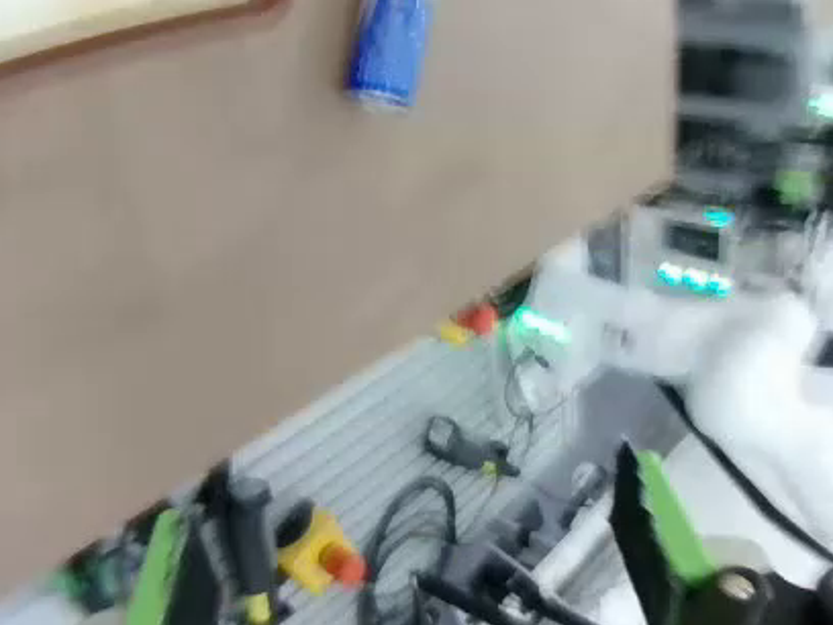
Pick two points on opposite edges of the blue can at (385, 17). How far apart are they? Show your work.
Actual span: about 5.3 cm
Edge pixels: (359, 13), (428, 26)
Apparent span = sqrt((428 - 359)^2 + (26 - 13)^2) = 70 px
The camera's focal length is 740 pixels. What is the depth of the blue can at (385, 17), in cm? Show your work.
Distance = focal length * actual span / apparent span = 740 * 5.3 / 70 = 56.0 cm
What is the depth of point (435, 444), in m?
0.975
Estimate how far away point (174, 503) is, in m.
0.720
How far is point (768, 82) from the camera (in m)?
2.389
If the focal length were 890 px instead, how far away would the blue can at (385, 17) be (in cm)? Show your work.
Distance = focal length * actual span / apparent span = 890 * 5.3 / 70 = 67.4 cm
